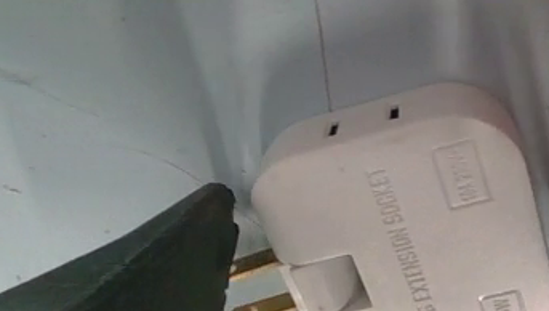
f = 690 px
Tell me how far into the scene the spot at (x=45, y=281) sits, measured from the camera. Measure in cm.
10.0 centimetres or so.
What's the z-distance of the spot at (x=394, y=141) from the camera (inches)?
Its depth is about 5.1 inches.
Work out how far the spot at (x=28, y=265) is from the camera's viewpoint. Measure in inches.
The depth is 7.0 inches.
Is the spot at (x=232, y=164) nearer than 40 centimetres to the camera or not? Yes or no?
Yes
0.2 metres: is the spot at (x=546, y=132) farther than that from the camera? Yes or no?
No
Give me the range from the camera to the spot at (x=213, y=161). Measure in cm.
Roughly 15.6 centimetres.
